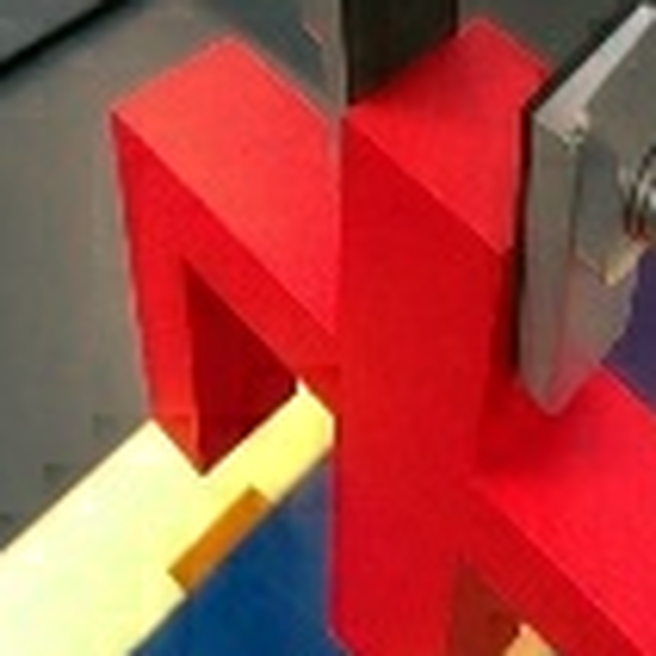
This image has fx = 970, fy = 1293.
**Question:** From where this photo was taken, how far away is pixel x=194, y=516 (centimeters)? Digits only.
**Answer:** 28.1

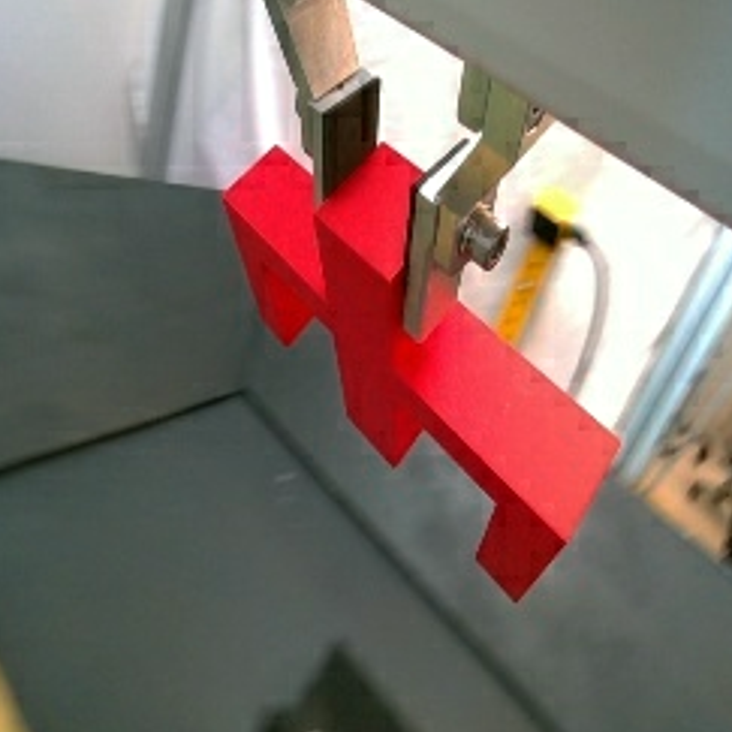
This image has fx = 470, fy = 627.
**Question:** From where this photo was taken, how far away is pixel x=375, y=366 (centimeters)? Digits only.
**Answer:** 15.8

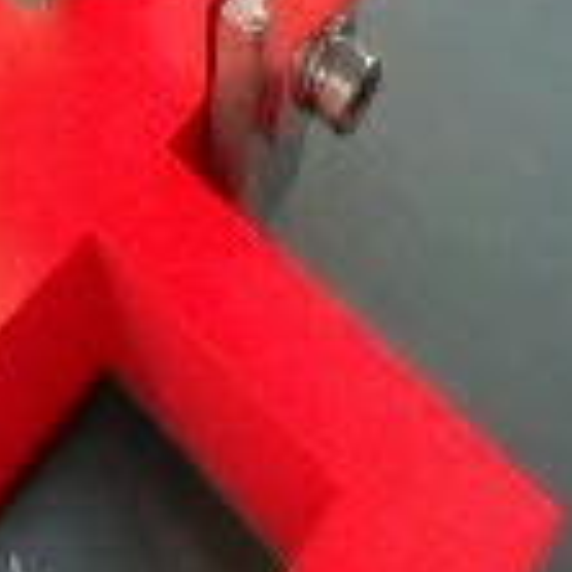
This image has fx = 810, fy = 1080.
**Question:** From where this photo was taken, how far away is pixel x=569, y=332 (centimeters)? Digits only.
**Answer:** 16.2

